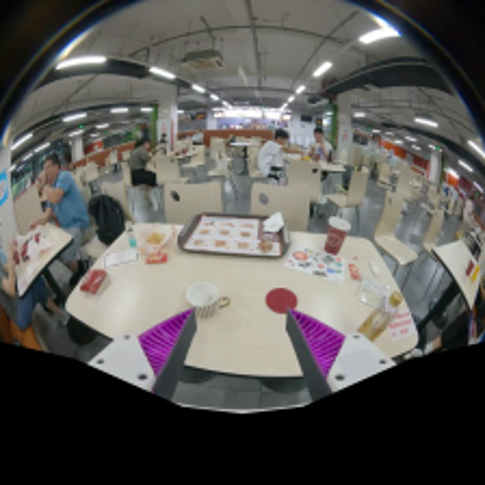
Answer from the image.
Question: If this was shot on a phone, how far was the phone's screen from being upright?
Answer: 34 degrees

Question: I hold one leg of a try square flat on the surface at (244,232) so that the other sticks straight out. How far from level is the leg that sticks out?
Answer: 88 degrees

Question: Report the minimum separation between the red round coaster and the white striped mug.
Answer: 4 inches

